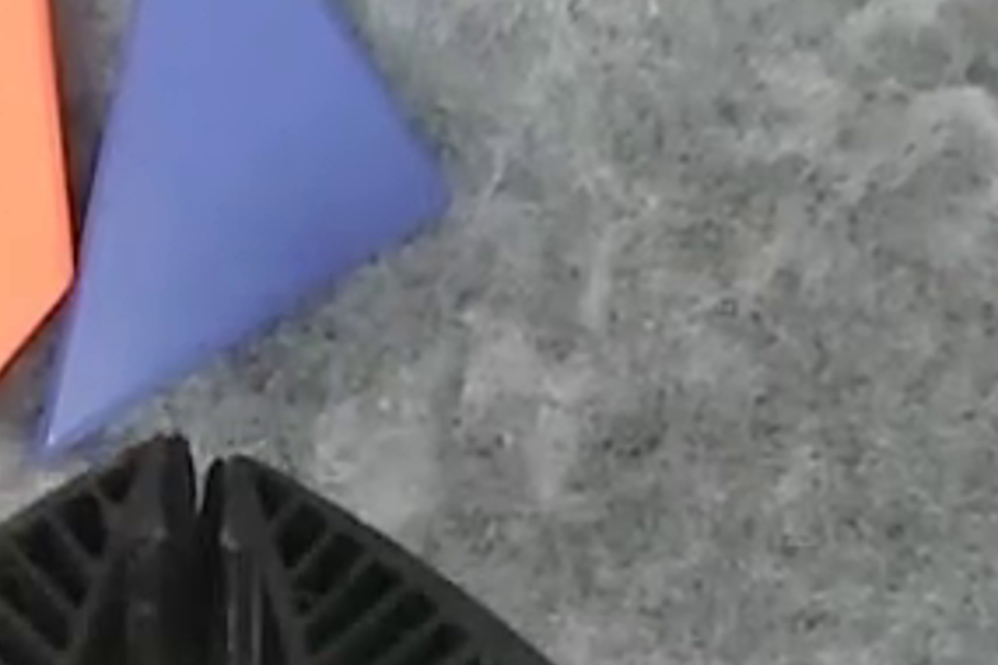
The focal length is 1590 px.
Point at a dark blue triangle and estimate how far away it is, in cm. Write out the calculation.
Location: (264, 166)
Edges: (111, 116), (443, 189)
Span in pixels = √((443 - 111)² + (189 - 116)²) = 340 px
Physical span ≈ 3.3 cm
Depth = focal length · physical span / span in pixels = 1590 · 3.3 / 340 = 15.4 cm
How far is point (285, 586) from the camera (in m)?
0.116
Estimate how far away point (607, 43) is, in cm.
16.6
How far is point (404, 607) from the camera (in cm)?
11.2
